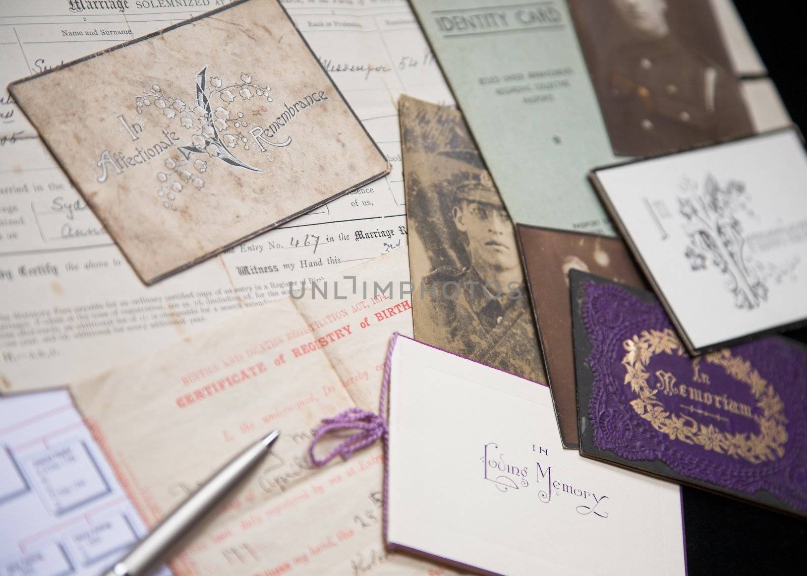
(1) distance from camera to the braided purple cord, in m? Answer in a sentence.
Solution: The braided purple cord sits about 0.304 m away.
(2) How long would a straight line from the sepia photograph of soldier @ (463, 248) to the ballpoint pen @ (190, 512) be, in m? Answer in a sentence.
Solution: They're about 0.153 m apart.
(3) In terms of distance from the camera, by what margin does the sepia photograph of soldier @ (463, 248) exceed the ballpoint pen @ (190, 512), in m? Answer in a sentence.
Solution: The gap is 0.066 m.
(4) how far away is pixel (524, 490) from the camera in this shot
(Unit: m) Tell me briefly.
Solution: Roughly 0.313 m from the viewpoint.
(5) the depth at pixel (148, 454), in m? Answer in a sentence.
Solution: Pixel (148, 454) sits about 0.286 m away.
